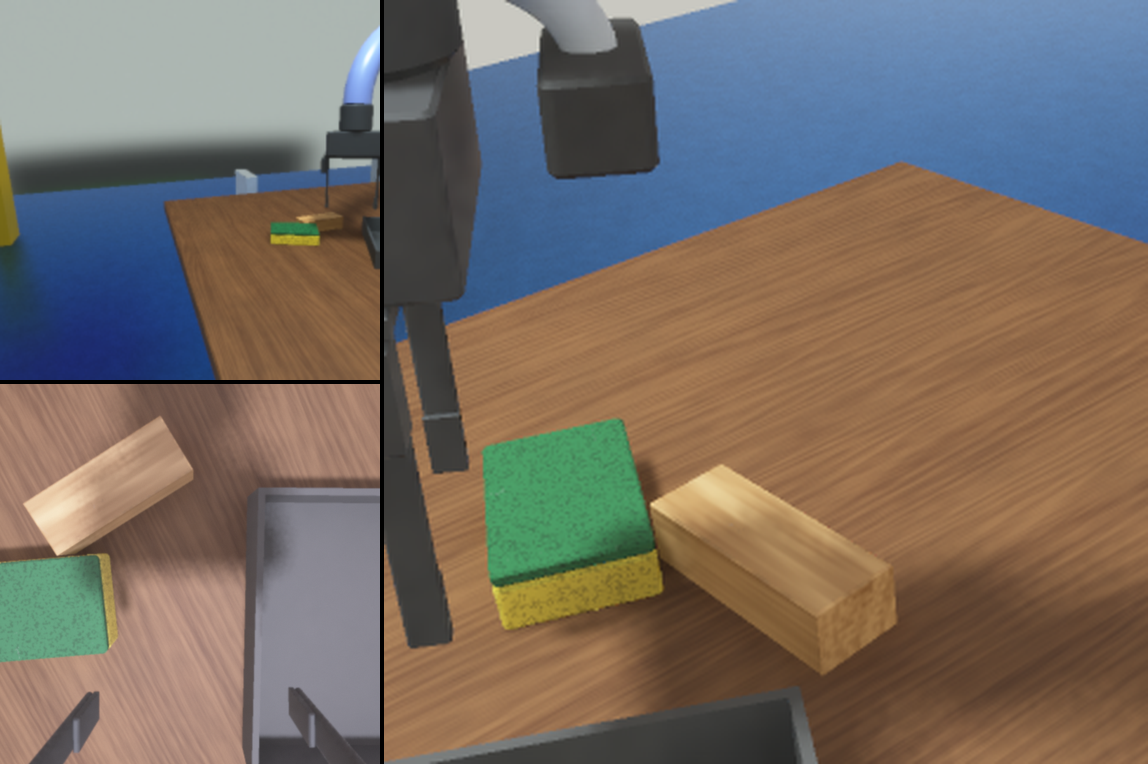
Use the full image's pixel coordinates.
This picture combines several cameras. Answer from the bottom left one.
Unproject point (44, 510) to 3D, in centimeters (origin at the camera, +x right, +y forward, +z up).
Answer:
(-8.6, 16.7, 3.8)

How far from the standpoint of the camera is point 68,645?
177 mm

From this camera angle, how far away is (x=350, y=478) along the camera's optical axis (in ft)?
0.62

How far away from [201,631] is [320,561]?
0.319 ft

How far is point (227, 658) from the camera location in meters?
0.20

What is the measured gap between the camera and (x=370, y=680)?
0.660 feet

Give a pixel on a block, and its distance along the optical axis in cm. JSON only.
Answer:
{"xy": [110, 489], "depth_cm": 16.4}

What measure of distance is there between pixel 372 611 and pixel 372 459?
105mm

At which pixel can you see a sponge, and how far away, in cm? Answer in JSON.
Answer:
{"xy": [39, 608], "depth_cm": 17.4}

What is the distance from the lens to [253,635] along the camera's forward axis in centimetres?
17.0

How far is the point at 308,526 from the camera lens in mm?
189

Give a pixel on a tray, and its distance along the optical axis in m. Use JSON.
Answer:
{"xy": [335, 631], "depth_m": 0.197}

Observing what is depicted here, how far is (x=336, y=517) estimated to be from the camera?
188 mm

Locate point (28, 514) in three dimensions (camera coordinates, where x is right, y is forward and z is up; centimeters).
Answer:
(-11.1, 19.5, 4.1)

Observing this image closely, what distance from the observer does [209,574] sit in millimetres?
197

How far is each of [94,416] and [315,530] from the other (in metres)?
0.17

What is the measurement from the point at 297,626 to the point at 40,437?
219 mm
